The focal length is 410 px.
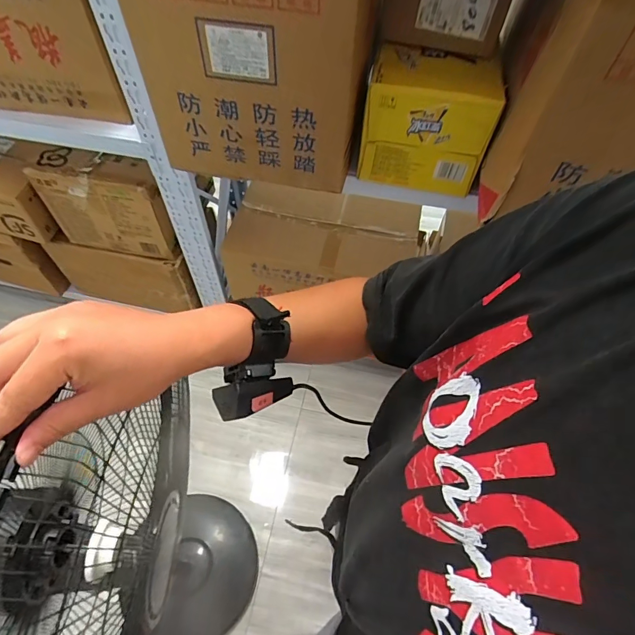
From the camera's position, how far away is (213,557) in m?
1.254

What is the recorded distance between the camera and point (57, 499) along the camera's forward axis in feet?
1.460

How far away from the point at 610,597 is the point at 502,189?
0.695 m

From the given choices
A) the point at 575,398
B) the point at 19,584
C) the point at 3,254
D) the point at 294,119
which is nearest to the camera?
the point at 575,398

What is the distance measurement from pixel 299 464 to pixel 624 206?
4.374ft

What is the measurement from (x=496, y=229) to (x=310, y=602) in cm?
129.2

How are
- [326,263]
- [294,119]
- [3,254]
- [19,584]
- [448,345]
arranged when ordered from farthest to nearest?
[3,254], [326,263], [294,119], [19,584], [448,345]

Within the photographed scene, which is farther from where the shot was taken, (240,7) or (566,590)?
(240,7)

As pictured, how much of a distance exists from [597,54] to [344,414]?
1233 millimetres

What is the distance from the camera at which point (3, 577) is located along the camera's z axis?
1.285 feet

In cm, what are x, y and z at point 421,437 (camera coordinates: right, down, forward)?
(8.2, 9.5, 32.5)

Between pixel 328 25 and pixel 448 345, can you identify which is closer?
pixel 448 345

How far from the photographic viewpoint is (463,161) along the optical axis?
0.803 m

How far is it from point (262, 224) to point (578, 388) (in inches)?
43.16

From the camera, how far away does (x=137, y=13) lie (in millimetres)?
643

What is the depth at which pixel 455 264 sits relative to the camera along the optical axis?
330 mm

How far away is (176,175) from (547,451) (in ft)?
3.284

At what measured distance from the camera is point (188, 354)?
0.287 metres

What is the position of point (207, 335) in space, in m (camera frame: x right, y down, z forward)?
(-0.080, 0.013, 0.298)

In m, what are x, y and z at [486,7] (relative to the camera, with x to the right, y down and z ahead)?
(0.300, -0.552, 0.729)

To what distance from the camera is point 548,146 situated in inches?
25.92

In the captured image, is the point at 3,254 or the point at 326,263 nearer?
the point at 326,263

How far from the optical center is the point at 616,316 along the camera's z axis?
222 mm
